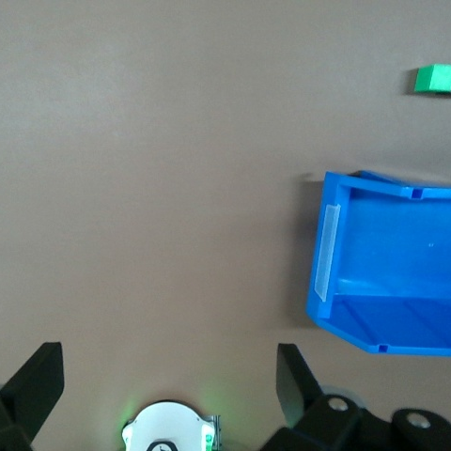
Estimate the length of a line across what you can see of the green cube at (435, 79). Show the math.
True size ≈ 3.6 cm
Edges: (435, 91), (436, 64)
Size in the image = √((436 − 435)² + (91 − 64)²) = 27 px
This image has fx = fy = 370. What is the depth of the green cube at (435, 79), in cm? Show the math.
Distance = focal length × true size ÷ size in the image = 370 × 3.6 ÷ 27 = 49.3 cm
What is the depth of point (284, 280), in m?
0.645
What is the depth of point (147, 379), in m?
0.715
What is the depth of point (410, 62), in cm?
53.8
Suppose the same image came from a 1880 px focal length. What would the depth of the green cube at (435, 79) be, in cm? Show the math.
Distance = focal length × true size ÷ size in the image = 1880 × 3.6 ÷ 27 = 250.7 cm
